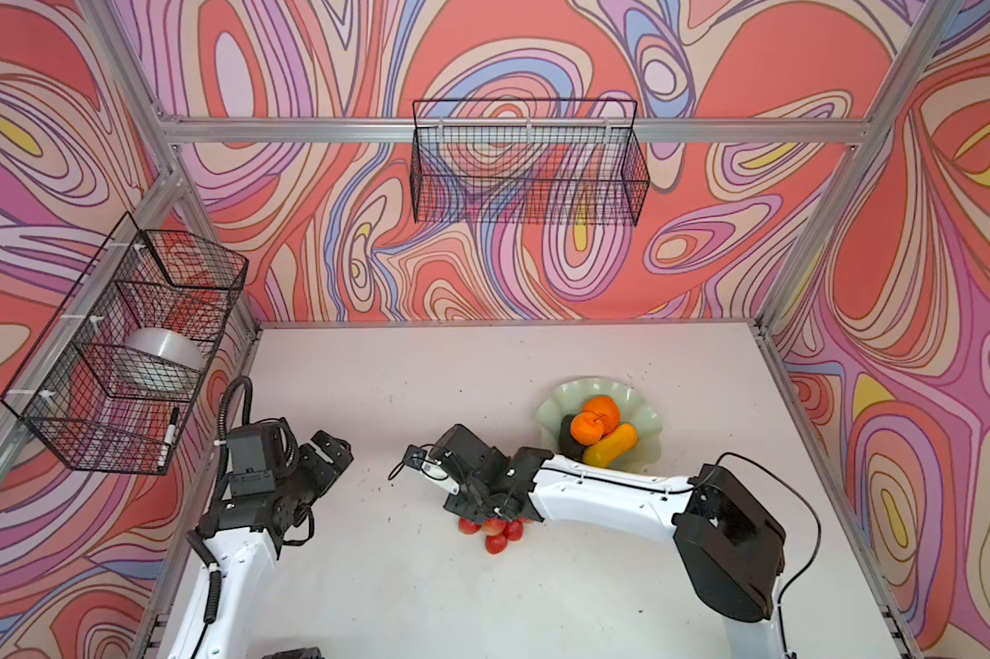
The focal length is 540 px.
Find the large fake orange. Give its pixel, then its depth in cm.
(606, 407), 102.5 cm
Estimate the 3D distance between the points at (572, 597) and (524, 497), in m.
0.326
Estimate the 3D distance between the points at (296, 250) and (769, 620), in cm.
103.7
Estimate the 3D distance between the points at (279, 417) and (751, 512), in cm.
58.5
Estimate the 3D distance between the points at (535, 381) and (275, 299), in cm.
61.5
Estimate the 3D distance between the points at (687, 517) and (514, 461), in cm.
22.8
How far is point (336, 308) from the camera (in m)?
1.246
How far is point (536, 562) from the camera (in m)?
0.896
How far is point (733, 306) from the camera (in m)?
1.275
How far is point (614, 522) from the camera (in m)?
0.571
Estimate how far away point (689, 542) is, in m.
0.478
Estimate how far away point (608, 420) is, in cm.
99.1
